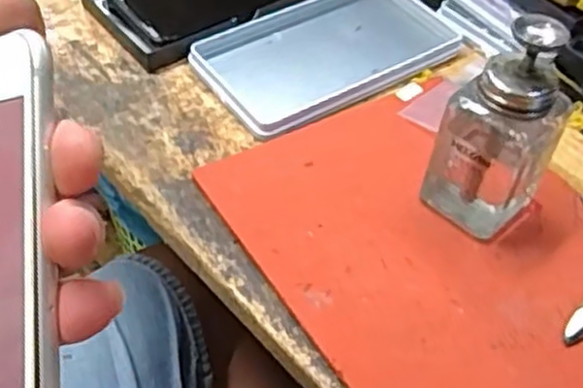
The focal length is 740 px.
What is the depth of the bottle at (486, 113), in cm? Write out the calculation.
Edge pixels: (548, 16), (456, 227)
Real span ~ 12.7 cm
Span in pixels = sqrt((548 - 456)**2 + (227 - 16)**2) = 230 px
Distance from the camera = focal length * real span / span in pixels = 740 * 12.7 / 230 = 40.9 cm
